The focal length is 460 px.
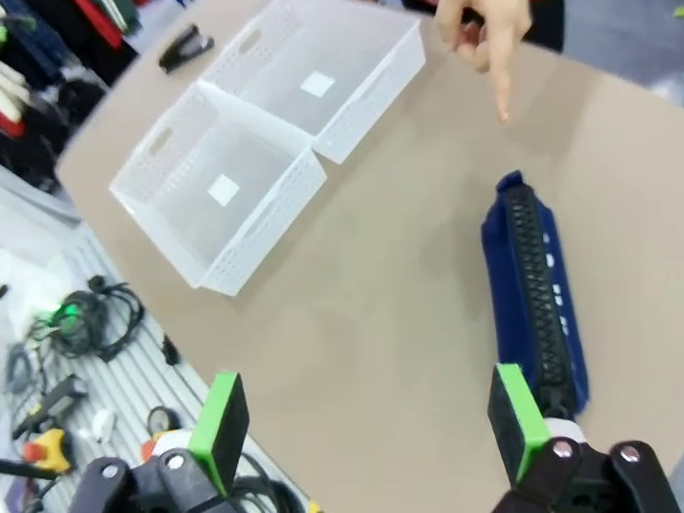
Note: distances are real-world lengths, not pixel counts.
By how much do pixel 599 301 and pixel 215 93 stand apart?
22.50 inches

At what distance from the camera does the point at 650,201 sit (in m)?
0.401

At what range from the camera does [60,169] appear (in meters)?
0.914

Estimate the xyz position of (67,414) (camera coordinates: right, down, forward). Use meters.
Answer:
(-0.568, 0.327, 0.799)

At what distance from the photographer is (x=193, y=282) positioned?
1.643ft

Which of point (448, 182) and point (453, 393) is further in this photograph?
point (448, 182)

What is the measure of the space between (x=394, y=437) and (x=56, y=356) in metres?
0.809

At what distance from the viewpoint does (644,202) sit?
0.405m

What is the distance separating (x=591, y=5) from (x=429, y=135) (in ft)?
5.588

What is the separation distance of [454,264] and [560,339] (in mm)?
170

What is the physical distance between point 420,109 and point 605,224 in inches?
10.65

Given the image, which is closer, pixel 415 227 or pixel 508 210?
pixel 508 210

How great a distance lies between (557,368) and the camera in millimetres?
308

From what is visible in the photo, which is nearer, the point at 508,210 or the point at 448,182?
the point at 508,210

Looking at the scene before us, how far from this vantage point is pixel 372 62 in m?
0.624

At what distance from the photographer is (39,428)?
0.783 m

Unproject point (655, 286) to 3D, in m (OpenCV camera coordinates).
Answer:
(0.301, 0.030, 0.373)

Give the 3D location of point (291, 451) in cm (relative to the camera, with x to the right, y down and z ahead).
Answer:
(-5.5, 20.7, 46.0)

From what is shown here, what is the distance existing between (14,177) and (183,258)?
2233 mm

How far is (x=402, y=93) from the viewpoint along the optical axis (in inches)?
22.93

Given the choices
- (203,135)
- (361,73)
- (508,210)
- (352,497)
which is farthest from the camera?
(203,135)

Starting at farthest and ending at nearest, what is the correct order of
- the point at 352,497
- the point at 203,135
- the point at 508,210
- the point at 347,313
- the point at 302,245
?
the point at 203,135 → the point at 302,245 → the point at 347,313 → the point at 352,497 → the point at 508,210

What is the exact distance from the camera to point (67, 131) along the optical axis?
9.799ft
